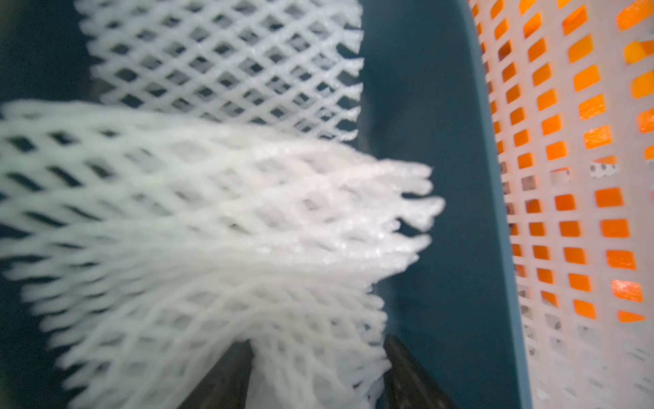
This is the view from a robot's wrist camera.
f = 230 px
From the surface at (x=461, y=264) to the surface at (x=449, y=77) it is 69 millimetres.
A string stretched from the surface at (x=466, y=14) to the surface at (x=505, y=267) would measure 85 millimetres.
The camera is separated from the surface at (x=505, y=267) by 79 millimetres.
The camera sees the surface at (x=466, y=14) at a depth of 81 millimetres.
